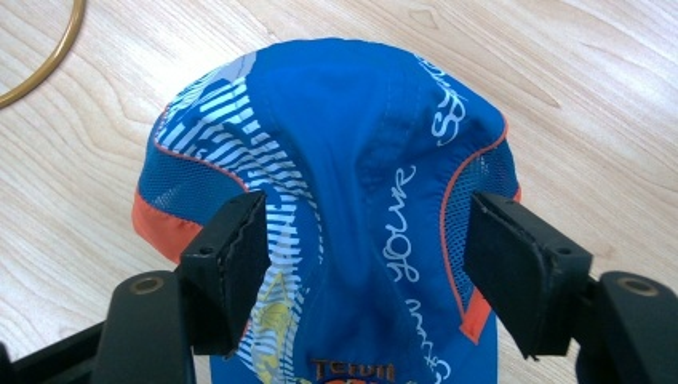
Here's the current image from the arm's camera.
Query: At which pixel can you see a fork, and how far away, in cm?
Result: I'd need a view that shows the fork, and this one doesn't.
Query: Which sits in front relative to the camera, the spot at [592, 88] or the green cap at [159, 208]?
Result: I don't see any green cap in this image.
Query: Tell me how far into the scene the spot at [432, 327] sits, measured from the camera.
Result: 15.0 centimeters
Query: What's the range from the camera to the spot at [534, 231]?
Result: 7.5 centimeters
